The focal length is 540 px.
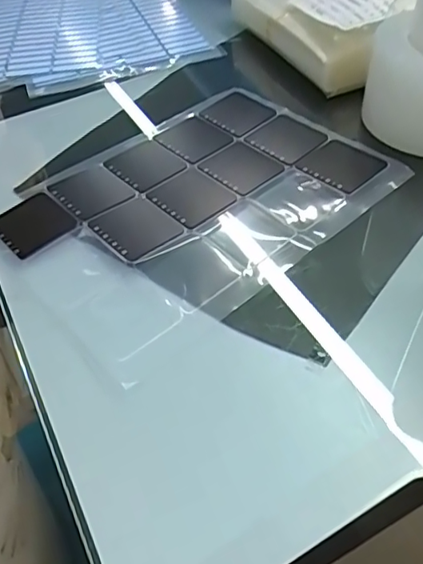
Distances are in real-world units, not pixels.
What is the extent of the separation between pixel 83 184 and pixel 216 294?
0.16m

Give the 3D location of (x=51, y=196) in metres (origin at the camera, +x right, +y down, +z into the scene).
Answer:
(-0.122, -0.065, 0.407)

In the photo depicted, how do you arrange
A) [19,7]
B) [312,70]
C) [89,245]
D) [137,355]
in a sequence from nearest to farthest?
1. [137,355]
2. [89,245]
3. [312,70]
4. [19,7]

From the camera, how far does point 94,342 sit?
1.071 feet

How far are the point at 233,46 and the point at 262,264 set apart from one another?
13.90 inches

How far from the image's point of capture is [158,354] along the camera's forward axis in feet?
1.04

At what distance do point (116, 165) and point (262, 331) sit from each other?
0.672 ft

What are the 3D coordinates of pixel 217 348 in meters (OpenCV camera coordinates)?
(0.003, 0.040, 0.321)

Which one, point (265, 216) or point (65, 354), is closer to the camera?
point (65, 354)

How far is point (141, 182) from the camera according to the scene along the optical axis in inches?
16.62

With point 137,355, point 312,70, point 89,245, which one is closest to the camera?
point 137,355

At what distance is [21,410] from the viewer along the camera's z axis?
1.851 ft

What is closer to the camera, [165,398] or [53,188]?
[165,398]

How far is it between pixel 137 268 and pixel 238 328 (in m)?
0.08

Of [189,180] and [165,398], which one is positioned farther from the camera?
[189,180]

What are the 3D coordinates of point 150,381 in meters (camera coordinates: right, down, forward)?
(-0.036, 0.058, 0.312)

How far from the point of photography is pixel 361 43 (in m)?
0.46

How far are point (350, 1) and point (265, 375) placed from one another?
376mm

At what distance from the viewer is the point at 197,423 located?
1.046ft

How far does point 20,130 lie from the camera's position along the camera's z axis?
80.9 cm

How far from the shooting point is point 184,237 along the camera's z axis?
378 millimetres

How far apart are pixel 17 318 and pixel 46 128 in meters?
0.54

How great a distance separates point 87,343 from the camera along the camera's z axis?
32.7 centimetres
